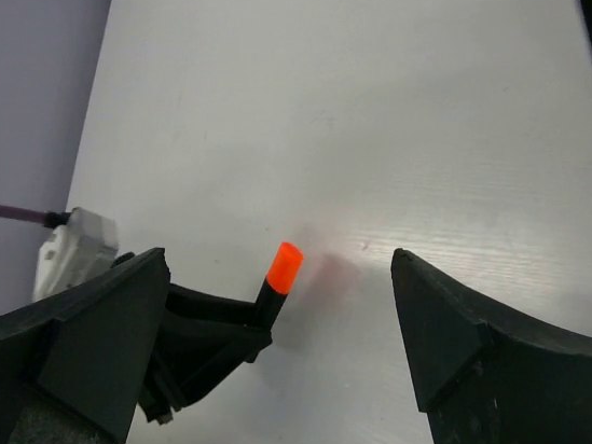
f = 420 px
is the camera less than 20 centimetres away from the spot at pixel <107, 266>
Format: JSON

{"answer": false}

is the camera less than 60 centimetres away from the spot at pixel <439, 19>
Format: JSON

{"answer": true}

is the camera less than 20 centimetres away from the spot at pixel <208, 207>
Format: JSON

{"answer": false}

